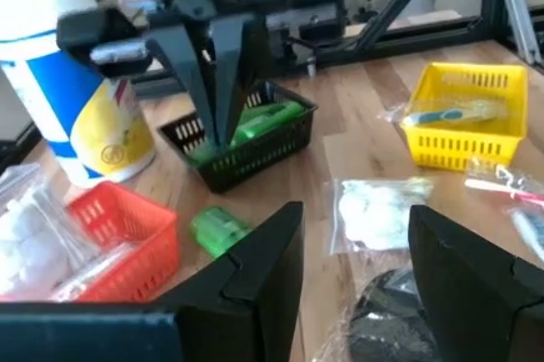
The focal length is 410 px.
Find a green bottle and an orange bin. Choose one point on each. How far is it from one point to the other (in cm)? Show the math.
Green bottle: at (219, 230), depth ≈ 35.2 cm
Orange bin: at (119, 216), depth ≈ 38.6 cm
Offset across the image ≈ 10.5 cm
Depth offset = 38.6 − 35.2 = 3.4 cm
Straight-line distance = √(offset across the image² + depth offset²) = √(10.5² + 3.4²) = 11.0 cm
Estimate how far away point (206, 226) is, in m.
0.360
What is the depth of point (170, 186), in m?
0.456
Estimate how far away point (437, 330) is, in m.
0.087
